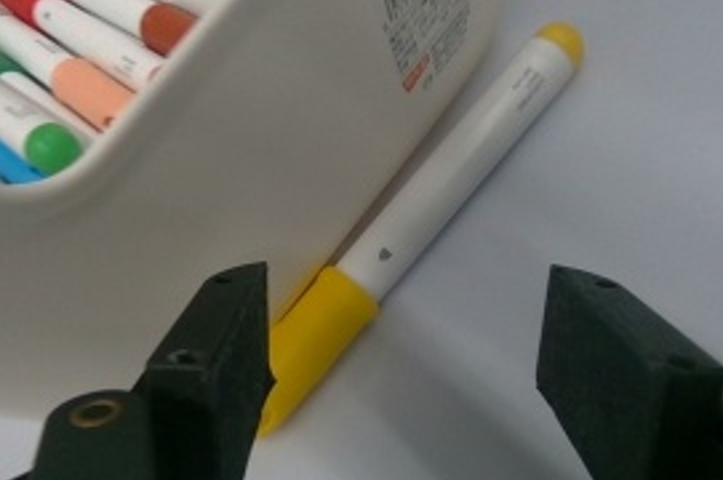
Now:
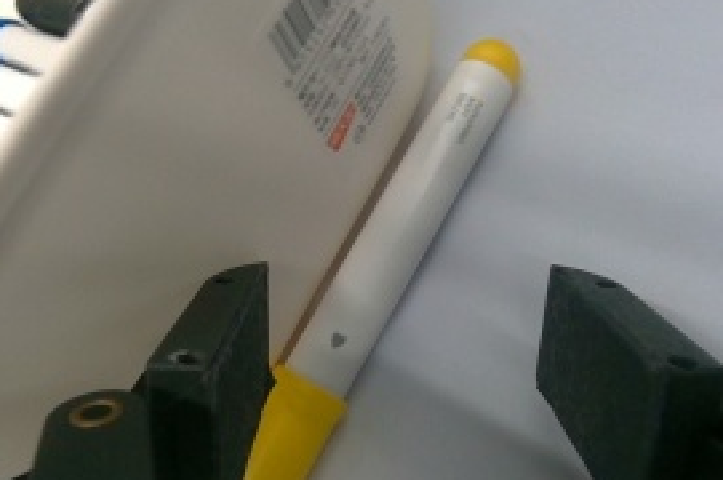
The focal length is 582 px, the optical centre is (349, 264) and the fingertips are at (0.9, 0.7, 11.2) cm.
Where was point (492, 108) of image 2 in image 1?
[551, 84]
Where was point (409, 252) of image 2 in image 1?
[456, 190]
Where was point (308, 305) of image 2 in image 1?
[363, 214]
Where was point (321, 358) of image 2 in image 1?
[367, 265]
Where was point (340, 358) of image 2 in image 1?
[382, 269]
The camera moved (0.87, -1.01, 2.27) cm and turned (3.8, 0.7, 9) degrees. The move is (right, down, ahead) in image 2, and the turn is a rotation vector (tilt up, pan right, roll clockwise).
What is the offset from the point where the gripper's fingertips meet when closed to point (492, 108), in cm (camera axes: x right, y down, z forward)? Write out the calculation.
In image 1: (551, 84)
Lens distortion: small, but the shift is too small to rely on once the turn is undone
Depth by eye ≈ 13.6 cm
Right of the camera = (x - centre x) × depth / focal length = (492 - 349) × 13.6 / 582 = 3.3 cm
Down from the camera = (y - centre y) × depth / focal length = (108 - 264) × 13.6 / 582 = -3.6 cm
From the fingertips = (right, down, depth) - fingertips = (3.3, -3.6, 13.6) - (0.9, 0.7, 11.2) = (2.4, -4.3, 2.4) cm
Would the fingertips close on that exact spot? no
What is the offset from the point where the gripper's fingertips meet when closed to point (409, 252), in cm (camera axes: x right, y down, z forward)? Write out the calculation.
In image 1: (456, 190)
Lens distortion: small
Without the rotation = (456, 190) rotated by (-3.8, -0.7, -9) degrees = (438, 214)
Parallax in y = 214 - 252 = -38 px
Pixels from centre = 214 - 264 = -50 px
Depth = (focal length × move down - pixels from centre × move ahead) / parallax = (582 × (-1.01) - (-50) × 2.27) / (-38) = (-587.82 - (-113.5)) / (-38) = -474.32 / (-38) = 12.5 cm
Right of the camera = (x - centre x) × depth / focal length = (409 - 349) × 12.5 / 582 = 1.3 cm
Down from the camera = (y - centre y) × depth / focal length = (252 - 264) × 12.5 / 582 = -0.3 cm
From the fingertips = (right, down, depth) - fingertips = (1.3, -0.3, 12.5) - (0.9, 0.7, 11.2) = (0.4, -1.0, 1.3) cm
Would the fingertips close on that exact spot? maybe
